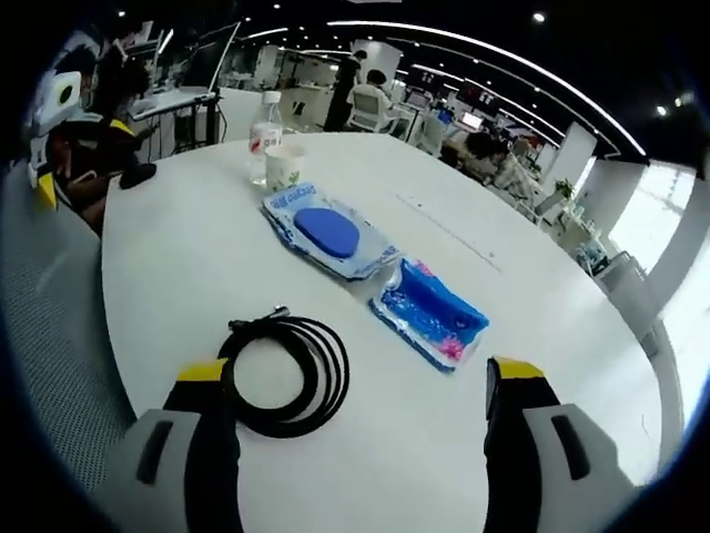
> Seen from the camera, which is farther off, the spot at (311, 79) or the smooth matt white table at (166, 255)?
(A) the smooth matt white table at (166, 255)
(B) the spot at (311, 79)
(B)
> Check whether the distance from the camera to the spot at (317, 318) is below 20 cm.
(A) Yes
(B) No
(B)
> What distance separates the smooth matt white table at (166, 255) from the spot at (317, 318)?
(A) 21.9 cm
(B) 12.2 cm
(A)
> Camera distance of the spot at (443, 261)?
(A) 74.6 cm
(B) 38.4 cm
(B)
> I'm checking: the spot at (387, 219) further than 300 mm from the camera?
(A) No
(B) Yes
(B)
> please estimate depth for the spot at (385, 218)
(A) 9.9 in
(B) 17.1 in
(B)
